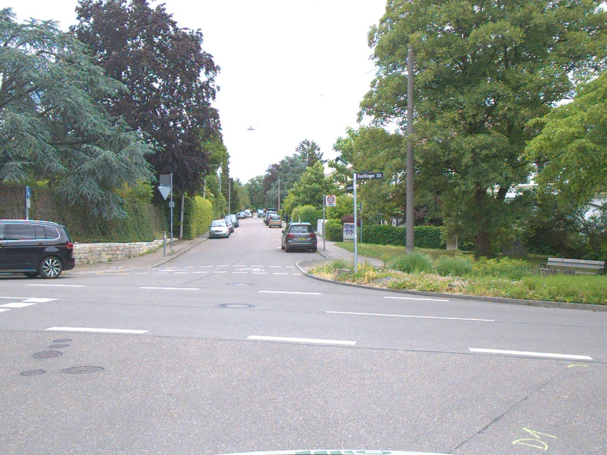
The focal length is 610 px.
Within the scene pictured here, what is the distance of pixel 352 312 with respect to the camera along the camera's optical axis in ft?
37.1

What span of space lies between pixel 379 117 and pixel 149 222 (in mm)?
17018

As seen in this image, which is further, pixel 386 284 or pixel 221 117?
pixel 221 117

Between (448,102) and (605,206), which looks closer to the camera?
(605,206)

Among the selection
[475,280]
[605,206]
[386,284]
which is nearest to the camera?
[475,280]

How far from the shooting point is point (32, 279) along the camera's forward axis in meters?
17.8

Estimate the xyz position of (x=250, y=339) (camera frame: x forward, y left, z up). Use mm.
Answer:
(8195, 711, -1429)

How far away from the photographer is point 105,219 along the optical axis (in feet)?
97.1

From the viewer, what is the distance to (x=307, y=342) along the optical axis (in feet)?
26.2

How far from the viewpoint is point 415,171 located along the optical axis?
2856 cm

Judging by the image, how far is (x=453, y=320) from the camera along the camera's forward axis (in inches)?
416

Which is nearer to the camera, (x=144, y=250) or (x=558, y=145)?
(x=558, y=145)

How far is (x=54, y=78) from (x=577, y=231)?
2702 centimetres

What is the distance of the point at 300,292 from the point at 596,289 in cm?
680

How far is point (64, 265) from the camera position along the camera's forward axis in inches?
722

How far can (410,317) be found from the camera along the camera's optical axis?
10795 mm

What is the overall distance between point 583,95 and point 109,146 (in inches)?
802

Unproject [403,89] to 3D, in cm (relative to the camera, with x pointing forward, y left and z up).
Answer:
(2830, -465, 610)

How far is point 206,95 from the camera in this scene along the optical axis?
139 ft

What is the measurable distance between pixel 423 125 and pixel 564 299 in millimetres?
13918

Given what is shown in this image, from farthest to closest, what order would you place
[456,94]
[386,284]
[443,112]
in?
1. [443,112]
2. [456,94]
3. [386,284]

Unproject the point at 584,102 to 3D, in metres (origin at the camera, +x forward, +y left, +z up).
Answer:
(18.36, -8.49, 3.60)

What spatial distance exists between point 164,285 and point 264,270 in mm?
6176
